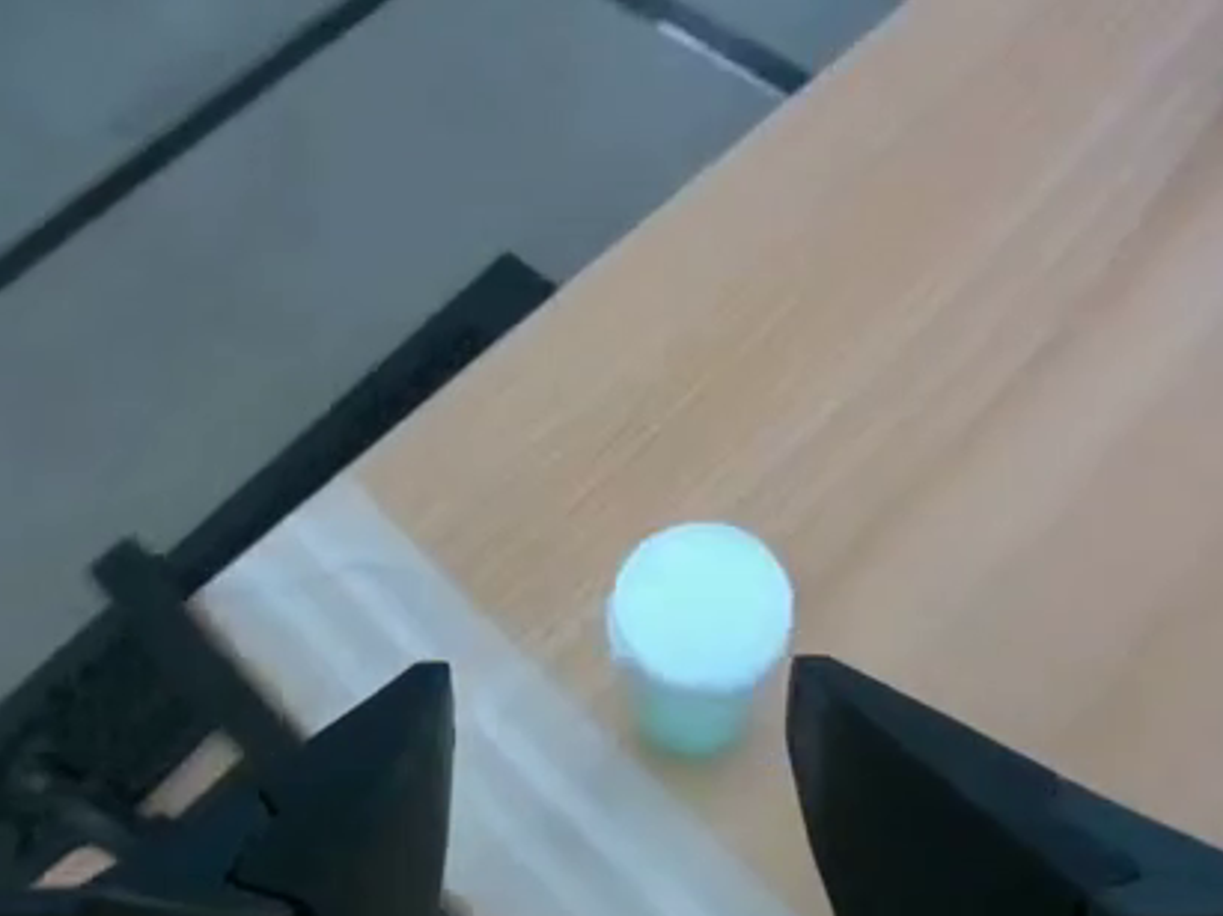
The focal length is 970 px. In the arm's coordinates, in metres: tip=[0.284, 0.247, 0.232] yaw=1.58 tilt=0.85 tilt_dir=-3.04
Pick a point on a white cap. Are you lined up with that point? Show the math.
White cap: pixel (703, 587)
Going straight down, the gripper lands at: (633, 845)
Error right in the picture ≈ 0.012 m
Error up in the picture ≈ 0.024 m
Picture right, in the arm's axes = (cos(yaw), sin(yaw)) = (cos(1.58), sin(1.58)) = (-0.009, 1.000)
Picture up, in the arm's axes = (-sin(yaw), cos(yaw)) = (-1.000, -0.009)
Move = error right × picture right + error up × picture up = 0.012 × (-0.009, 1.000) + 0.024 × (-1.000, -0.009) = (-0.024, 0.012) m
Goal = tip + move = (0.284, 0.247) + (-0.024, 0.012) = (0.260, 0.259) m
Length of the move = √((-0.024)² + 0.012²) = 0.027 m
Lined up (within 0.02 m)? 0.027 ≥ 0.02, so no
